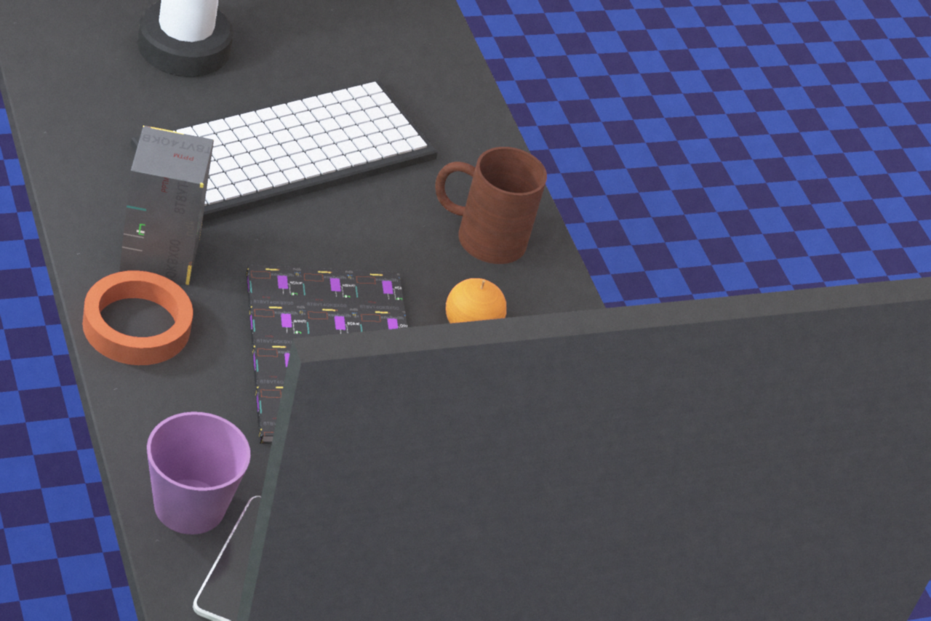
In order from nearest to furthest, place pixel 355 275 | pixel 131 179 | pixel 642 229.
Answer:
pixel 131 179, pixel 355 275, pixel 642 229

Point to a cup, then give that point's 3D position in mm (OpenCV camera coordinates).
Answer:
(197, 465), at (-241, 139, 1933)

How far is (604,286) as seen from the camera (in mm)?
3321

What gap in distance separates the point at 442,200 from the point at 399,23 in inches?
13.25

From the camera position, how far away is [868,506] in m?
1.594

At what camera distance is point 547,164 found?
3.500m

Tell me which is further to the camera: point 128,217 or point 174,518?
point 128,217

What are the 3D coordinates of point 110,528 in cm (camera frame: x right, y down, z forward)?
(-46.3, 28.4, 280.7)

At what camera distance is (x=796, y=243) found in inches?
137.08

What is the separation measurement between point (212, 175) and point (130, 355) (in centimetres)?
27.2

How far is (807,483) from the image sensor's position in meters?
1.546

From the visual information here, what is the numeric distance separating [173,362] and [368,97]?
45.2 centimetres

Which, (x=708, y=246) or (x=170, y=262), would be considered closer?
(x=170, y=262)

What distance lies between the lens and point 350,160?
2.274 meters

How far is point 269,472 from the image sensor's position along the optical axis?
136.6 cm

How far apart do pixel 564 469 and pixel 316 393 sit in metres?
0.216

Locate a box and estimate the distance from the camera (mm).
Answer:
(166,203), 2048 mm

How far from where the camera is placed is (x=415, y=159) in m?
2.306

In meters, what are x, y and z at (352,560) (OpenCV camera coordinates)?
(-0.076, 0.167, 1.439)
